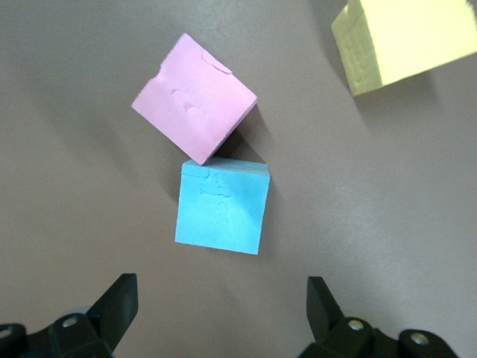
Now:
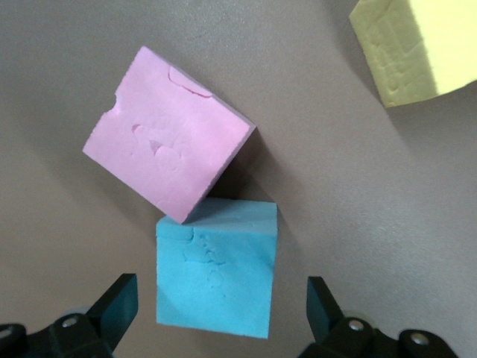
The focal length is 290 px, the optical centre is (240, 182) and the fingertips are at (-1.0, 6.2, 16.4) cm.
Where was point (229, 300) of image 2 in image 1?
[231, 224]
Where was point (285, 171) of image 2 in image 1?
[276, 139]
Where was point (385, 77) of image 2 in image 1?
[353, 72]
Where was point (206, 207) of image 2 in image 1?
[214, 161]
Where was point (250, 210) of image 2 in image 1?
[248, 165]
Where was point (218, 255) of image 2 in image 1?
[226, 190]
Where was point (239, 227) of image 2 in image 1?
[243, 171]
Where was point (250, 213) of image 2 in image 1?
[248, 166]
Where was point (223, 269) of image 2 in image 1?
[229, 201]
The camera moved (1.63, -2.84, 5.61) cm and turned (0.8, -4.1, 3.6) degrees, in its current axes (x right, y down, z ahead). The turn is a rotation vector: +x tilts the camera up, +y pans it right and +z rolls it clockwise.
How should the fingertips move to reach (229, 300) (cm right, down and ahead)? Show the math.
Same point in image 1: (231, 224)
Lens distortion: small
Without the rotation = (231, 224) rotated by (-0.8, 4.1, -3.6) degrees = (255, 228)
Shift in y = 228 - 300 = -72 px
Pixels from centre = 228 - 182 = 46 px
Depth = (focal length * move down - pixels from centre * move ahead) / shift = (290 * (-2.84) - 46 * 5.61) / (-72) = (-823.6 - 258.06) / (-72) = -1081.66 / (-72) = 15.0 cm
Right of the camera = (x - centre x) * depth / focal length = (229 - 240) * 15.0 / 290 = -0.6 cm
Down from the camera = (y - centre y) * depth / focal length = (300 - 182) * 15.0 / 290 = 6.1 cm
From the fingertips = (right, down, depth) - fingertips = (-0.6, 6.1, 15.0) - (-1.0, 6.2, 16.4) = (0.4, -0.1, -1.4) cm
Between the fingers? yes
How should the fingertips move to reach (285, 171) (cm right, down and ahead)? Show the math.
Same point in image 1: (276, 139)
Lens distortion: small
Without the rotation = (276, 139) rotated by (-0.8, 4.1, -3.6) degrees = (295, 140)
Shift in y = 140 - 171 = -31 px
Pixels from centre = 140 - 182 = -42 px
Depth = (focal length * move down - pixels from centre * move ahead) / shift = (290 * (-2.84) - (-42) * 5.61) / (-31) = (-823.6 - (-235.62)) / (-31) = -587.98 / (-31) = 19.0 cm
Right of the camera = (x - centre x) * depth / focal length = (285 - 240) * 19.0 / 290 = 2.9 cm
Down from the camera = (y - centre y) * depth / focal length = (171 - 182) * 19.0 / 290 = -0.7 cm
From the fingertips = (right, down, depth) - fingertips = (2.9, -0.7, 19.0) - (-1.0, 6.2, 16.4) = (3.9, -6.9, 2.6) cm
Between the fingers? no
